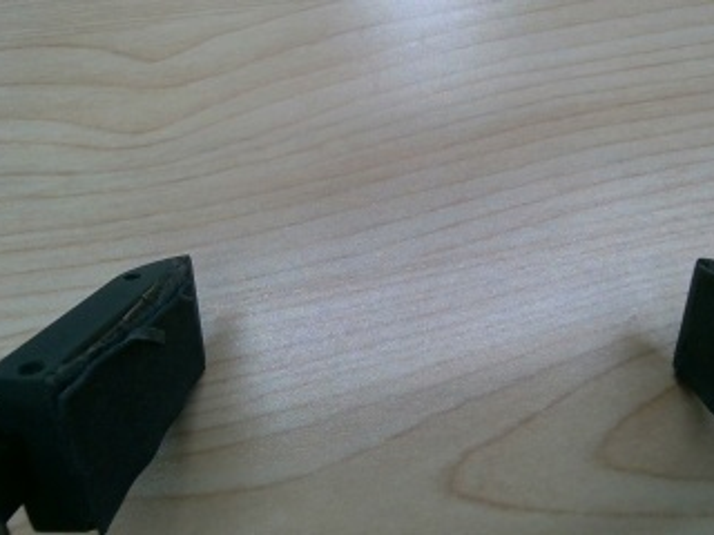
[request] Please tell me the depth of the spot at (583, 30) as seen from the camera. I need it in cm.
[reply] Approximately 13.0 cm.
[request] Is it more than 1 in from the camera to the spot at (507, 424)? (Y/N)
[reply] Y.
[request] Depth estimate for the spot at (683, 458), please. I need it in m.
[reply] Approximately 0.084 m.
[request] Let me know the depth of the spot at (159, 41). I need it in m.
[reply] Approximately 0.137 m.
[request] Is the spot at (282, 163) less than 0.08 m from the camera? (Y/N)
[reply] N.
